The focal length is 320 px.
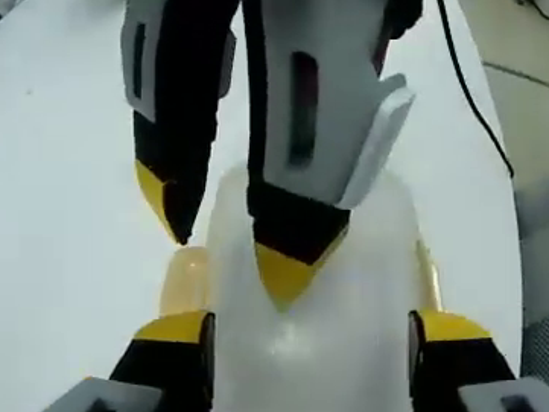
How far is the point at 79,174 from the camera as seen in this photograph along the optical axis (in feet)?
0.91

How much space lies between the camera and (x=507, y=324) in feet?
0.61

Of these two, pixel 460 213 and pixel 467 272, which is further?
pixel 460 213

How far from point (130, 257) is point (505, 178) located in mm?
340

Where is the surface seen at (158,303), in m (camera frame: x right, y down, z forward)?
(-0.085, 0.072, 0.217)

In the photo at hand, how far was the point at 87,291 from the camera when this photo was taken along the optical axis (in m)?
0.22

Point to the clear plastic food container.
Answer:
(304, 382)

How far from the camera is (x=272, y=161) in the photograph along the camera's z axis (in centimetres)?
7.9

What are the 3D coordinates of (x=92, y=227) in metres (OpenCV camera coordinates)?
(-0.160, 0.023, 0.249)

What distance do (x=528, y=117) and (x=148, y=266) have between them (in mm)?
1894

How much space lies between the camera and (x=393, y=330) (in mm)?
199

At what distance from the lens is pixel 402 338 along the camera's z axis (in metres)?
0.20

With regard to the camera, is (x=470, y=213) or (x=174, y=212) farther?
(x=470, y=213)

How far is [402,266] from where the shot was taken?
0.22 meters

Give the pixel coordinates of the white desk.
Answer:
[15,207]

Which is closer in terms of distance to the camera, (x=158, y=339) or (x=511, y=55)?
(x=158, y=339)

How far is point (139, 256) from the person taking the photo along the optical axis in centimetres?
23.5

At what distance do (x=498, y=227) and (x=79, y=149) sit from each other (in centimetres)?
41.0

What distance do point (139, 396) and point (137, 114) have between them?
3.70 inches
